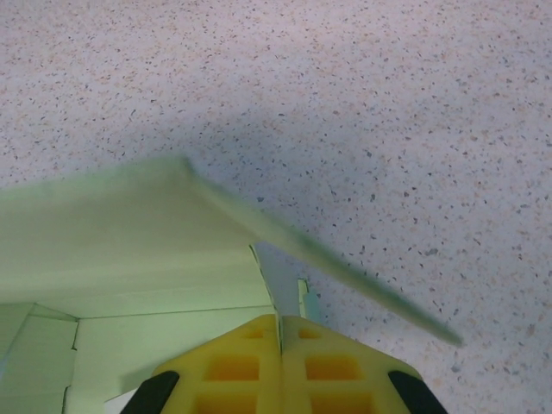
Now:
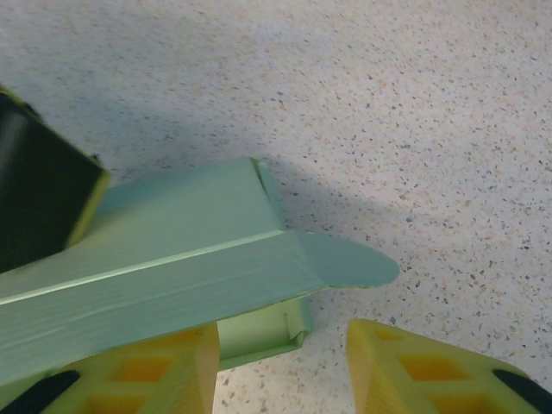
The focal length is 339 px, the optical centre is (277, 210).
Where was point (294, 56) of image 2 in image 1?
[270, 140]
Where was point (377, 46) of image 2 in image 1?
[370, 104]
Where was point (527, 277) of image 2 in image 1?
out of view
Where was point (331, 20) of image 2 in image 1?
[307, 78]
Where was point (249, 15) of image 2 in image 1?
[208, 91]
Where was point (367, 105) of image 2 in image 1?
[372, 197]
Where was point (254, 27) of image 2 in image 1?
[216, 107]
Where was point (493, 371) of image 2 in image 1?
on the gripper
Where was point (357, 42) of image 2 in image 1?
[344, 104]
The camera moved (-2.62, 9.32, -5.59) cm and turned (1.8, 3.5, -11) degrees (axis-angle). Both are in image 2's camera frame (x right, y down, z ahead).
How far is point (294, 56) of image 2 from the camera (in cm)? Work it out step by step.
Match in image 1: (270, 140)
Lens distortion: small
With the camera's turn undone = (270, 140) rotated by (-1.8, -3.5, 11) degrees = (262, 149)
Parallax in y = 149 - 56 = 93 px
Pixels from centre = 149 - 210 = -61 px
Depth = (focal length * move down - pixels from centre * move ahead) / parallax = (339 * 9.32 - (-61) * (-5.59)) / 93 = (3159.48 - 340.99) / 93 = 2818.49 / 93 = 30.3 cm
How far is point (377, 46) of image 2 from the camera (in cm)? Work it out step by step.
Match in image 1: (370, 104)
Lens distortion: small
With the camera's turn undone = (370, 104) rotated by (-1.8, -3.5, 11) degrees = (364, 134)
Parallax in y = 134 - 46 = 88 px
Pixels from centre = 134 - 210 = -76 px
Depth = (focal length * move down - pixels from centre * move ahead) / parallax = (339 * 9.32 - (-76) * (-5.59)) / 88 = (3159.48 - 424.84) / 88 = 2734.64 / 88 = 31.1 cm
